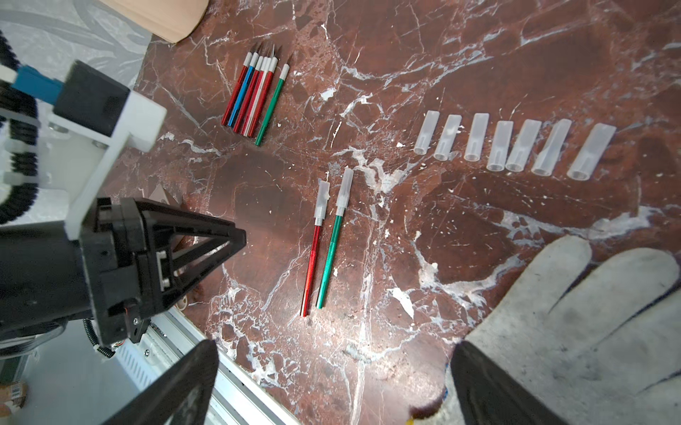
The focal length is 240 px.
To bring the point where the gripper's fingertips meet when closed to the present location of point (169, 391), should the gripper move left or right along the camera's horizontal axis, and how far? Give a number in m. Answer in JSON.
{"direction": "left", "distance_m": 0.047}

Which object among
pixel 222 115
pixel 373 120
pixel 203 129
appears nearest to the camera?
pixel 373 120

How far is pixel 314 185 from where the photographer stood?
28.9 cm

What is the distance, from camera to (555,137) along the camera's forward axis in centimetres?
18.5

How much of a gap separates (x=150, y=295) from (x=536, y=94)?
33.3 centimetres

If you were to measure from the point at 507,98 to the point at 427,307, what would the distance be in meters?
0.189

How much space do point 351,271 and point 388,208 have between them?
0.072 meters

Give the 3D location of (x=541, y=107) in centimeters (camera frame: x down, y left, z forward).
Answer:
(-8.4, -17.7, 20.1)

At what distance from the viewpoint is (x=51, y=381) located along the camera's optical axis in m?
0.491

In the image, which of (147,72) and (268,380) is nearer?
(268,380)

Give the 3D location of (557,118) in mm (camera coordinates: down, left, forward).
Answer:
(-73, -184, 195)

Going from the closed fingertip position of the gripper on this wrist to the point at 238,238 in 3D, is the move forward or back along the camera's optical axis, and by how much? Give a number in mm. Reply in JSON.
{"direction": "forward", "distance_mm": 118}

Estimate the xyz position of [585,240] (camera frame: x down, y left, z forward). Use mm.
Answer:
(18, -181, 171)

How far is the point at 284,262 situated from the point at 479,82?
0.268 metres

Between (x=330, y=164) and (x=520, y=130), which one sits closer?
(x=520, y=130)

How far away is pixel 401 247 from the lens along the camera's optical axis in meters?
0.232

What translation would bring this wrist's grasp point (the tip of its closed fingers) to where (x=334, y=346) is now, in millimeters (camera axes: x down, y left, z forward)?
(76, -2, 149)

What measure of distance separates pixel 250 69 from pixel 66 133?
0.283 metres

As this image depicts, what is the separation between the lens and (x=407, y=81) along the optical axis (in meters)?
0.258

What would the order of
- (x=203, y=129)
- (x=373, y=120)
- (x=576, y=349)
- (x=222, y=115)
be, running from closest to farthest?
1. (x=576, y=349)
2. (x=373, y=120)
3. (x=222, y=115)
4. (x=203, y=129)

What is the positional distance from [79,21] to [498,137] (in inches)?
32.07

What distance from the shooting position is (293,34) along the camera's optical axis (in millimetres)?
350

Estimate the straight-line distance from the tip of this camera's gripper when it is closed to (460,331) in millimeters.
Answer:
155

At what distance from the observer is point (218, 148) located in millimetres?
383

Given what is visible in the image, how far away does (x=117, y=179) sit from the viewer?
0.521 metres

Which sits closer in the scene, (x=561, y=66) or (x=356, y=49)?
(x=561, y=66)

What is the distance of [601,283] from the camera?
164 millimetres
